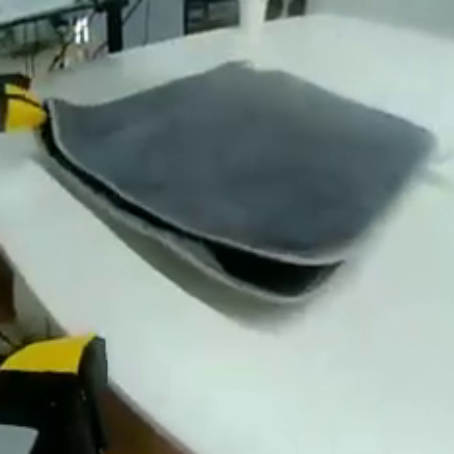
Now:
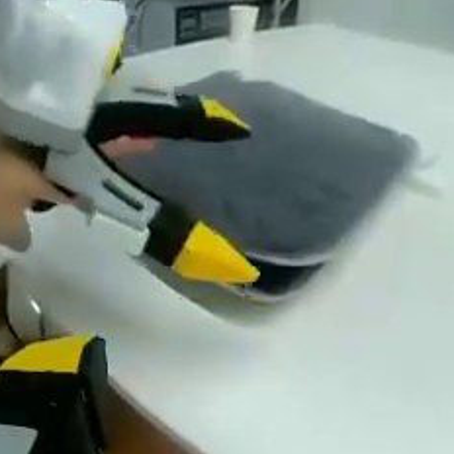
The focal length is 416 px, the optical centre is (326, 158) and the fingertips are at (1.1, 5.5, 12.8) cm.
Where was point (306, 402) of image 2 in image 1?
[320, 408]
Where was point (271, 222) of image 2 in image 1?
[284, 218]
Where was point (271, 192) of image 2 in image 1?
[283, 187]
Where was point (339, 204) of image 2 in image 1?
[354, 199]
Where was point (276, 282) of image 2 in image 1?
[291, 282]
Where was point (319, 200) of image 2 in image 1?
[334, 195]
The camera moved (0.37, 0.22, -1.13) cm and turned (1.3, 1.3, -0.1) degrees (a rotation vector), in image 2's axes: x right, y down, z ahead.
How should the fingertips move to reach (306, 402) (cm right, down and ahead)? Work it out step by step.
Same point in image 1: (320, 408)
Lens distortion: too large to triangulate
Depth by eye ≈ 19.8 cm
Right of the camera ≈ -1.1 cm
Down from the camera ≈ 13.2 cm
From the fingertips = (right, down, depth) - fingertips = (-1.1, 13.2, 19.8) - (1.1, 5.5, 12.8) = (-2.2, 7.7, 7.0) cm
Between the fingers? no
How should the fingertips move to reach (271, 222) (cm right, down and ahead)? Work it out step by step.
Same point in image 1: (284, 218)
Lens distortion: small
Corrected for the turn = (284, 218) rotated by (-1.3, -1.3, 0.1) degrees = (274, 228)
Shift in y = 228 - 222 = 6 px, too small to triangulate
Depth by eye ≈ 33.2 cm
Right of the camera = (x - centre x) × depth / focal length = (271 - 326) × 33.2 / 416 = -4.4 cm
Down from the camera = (y - centre y) × depth / focal length = (222 - 158) × 33.2 / 416 = 5.1 cm
From the fingertips = (right, down, depth) - fingertips = (-4.4, 5.1, 33.2) - (1.1, 5.5, 12.8) = (-5.5, -0.4, 20.4) cm
Between the fingers? no
